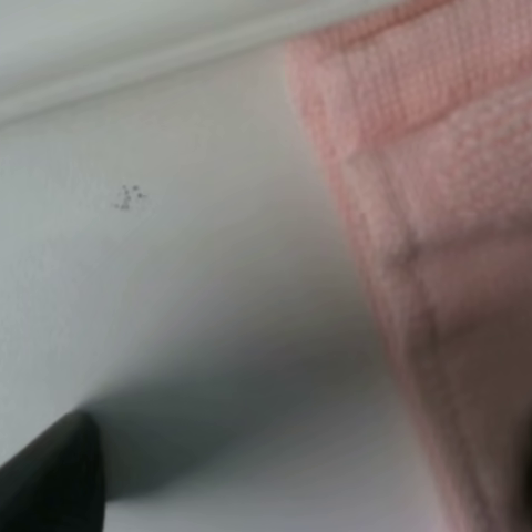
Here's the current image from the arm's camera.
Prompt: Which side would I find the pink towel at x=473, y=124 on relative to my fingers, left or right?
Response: Right

